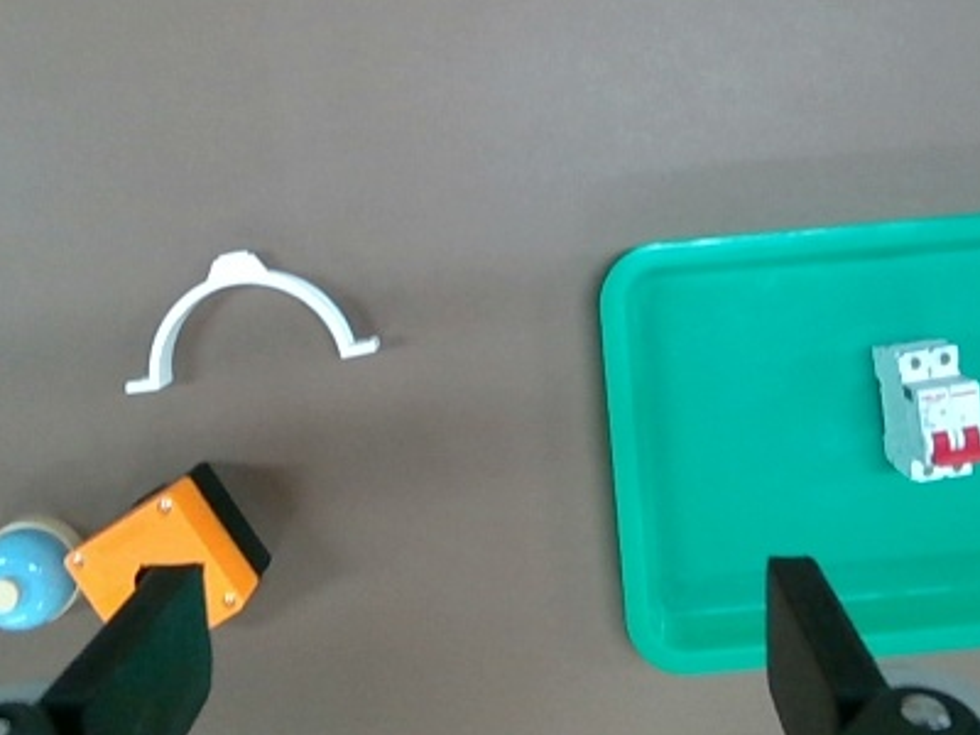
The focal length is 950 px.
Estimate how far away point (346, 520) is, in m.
0.589
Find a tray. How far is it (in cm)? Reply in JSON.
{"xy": [748, 459], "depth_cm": 59.1}
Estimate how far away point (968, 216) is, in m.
0.561
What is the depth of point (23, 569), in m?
0.548
